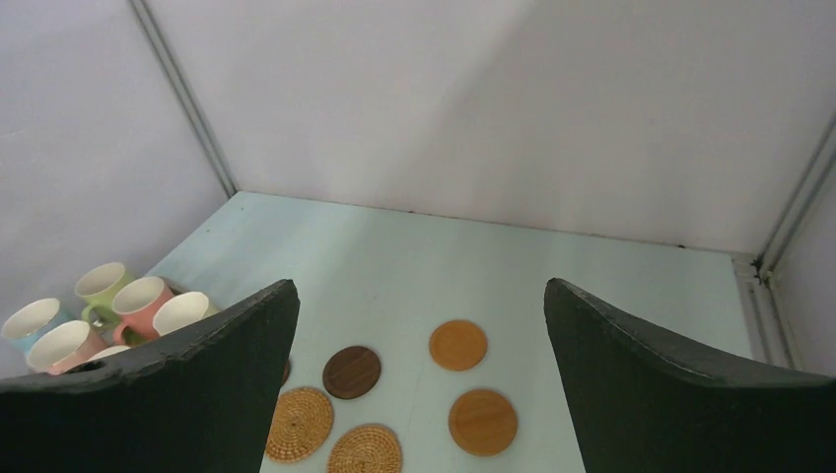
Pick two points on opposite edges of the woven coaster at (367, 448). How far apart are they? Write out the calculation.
Physical size ≈ 9.1 cm
Edges: (332, 448), (399, 448)
Apparent size = 399 − 332 = 67 px
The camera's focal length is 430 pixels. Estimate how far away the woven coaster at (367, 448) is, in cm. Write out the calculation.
Distance = focal length × physical size / apparent size = 430 × 9.1 / 67 = 58.4 cm
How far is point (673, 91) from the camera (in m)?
0.622
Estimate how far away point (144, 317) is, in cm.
67.7
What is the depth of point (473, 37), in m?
0.677
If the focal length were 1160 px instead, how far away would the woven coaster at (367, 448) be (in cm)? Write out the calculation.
Distance = focal length × physical size / apparent size = 1160 × 9.1 / 67 = 157.6 cm
